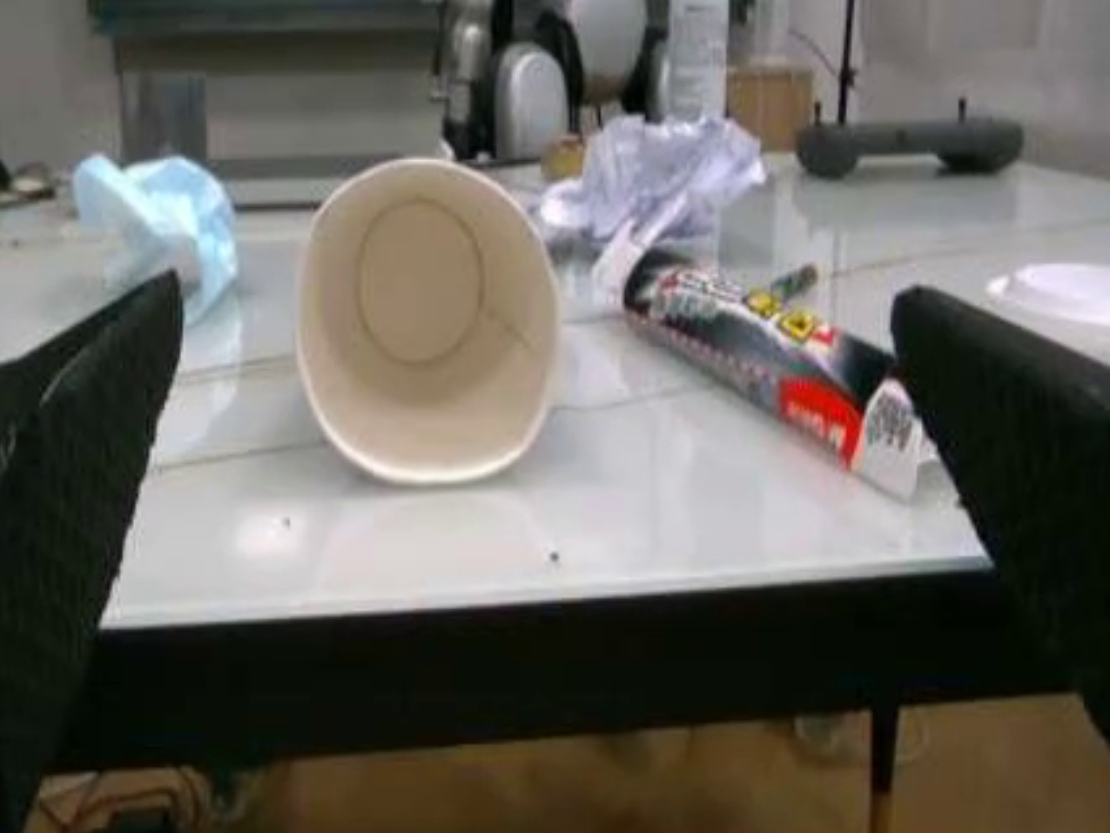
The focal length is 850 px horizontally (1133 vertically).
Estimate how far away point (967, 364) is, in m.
0.105
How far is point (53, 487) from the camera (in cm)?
8.8
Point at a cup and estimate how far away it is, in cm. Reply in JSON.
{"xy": [421, 319], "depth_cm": 38.8}
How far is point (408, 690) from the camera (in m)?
0.250
